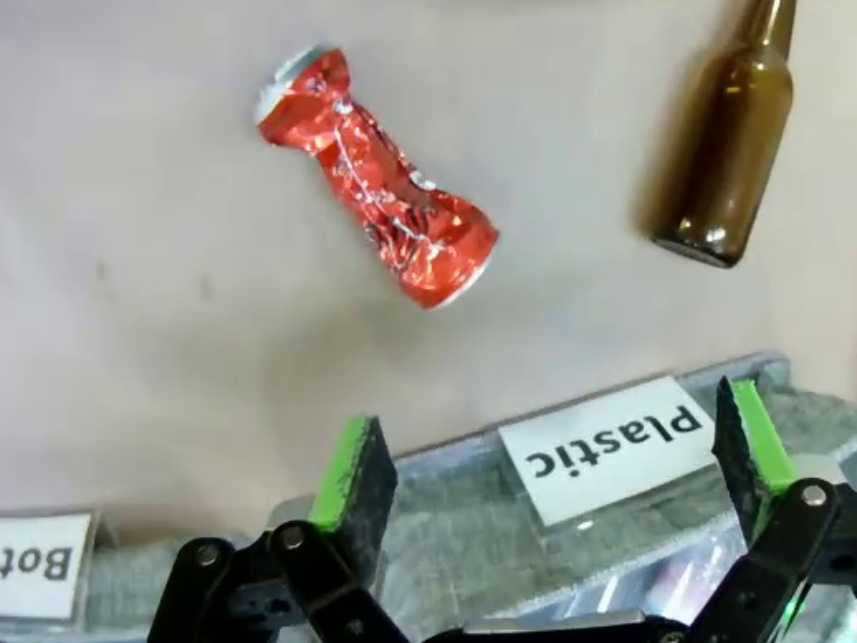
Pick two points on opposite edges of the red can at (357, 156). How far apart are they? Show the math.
Real size ≈ 12.6 cm
Endpoints: (279, 68), (471, 285)
Size in pixels = sqrt((471 - 279)^2 + (285 - 68)^2) = 290 px
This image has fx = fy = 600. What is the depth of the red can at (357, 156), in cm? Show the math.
Distance from the camera = focal length * real size / size in pixels = 600 * 12.6 / 290 = 26.1 cm
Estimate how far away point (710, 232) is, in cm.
29.8
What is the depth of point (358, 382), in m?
0.297
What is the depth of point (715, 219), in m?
0.298
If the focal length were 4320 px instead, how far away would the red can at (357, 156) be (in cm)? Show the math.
Distance from the camera = focal length * real size / size in pixels = 4320 * 12.6 / 290 = 187.7 cm
